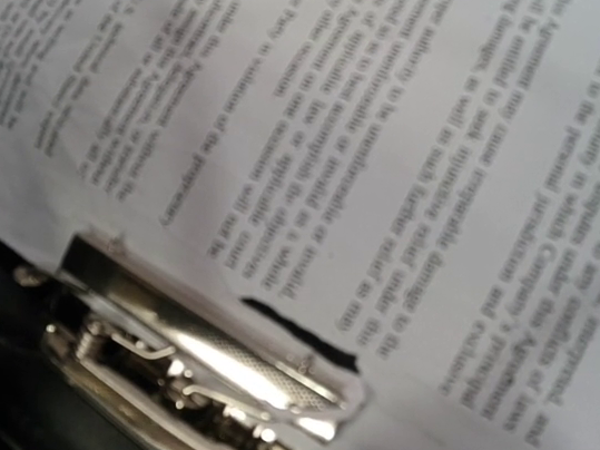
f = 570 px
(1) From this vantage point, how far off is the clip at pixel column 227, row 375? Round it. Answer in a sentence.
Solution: The range from the camera to the clip at pixel column 227, row 375 is 0.11 m.
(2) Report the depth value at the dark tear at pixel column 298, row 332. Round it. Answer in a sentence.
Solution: The distance from the camera to the dark tear at pixel column 298, row 332 is 0.11 m.
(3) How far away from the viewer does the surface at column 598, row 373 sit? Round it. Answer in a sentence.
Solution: The surface at column 598, row 373 lies at roughly 0.10 m from the camera.
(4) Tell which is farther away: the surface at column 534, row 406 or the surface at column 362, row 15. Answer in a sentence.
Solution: Ranking the surface at column 534, row 406 and the surface at column 362, row 15 by depth, the farther comes out as the surface at column 362, row 15.
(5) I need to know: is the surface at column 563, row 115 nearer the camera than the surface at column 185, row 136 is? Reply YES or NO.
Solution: YES
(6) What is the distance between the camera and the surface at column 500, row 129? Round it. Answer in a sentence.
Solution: From the lens, the surface at column 500, row 129 is about 0.11 m away.
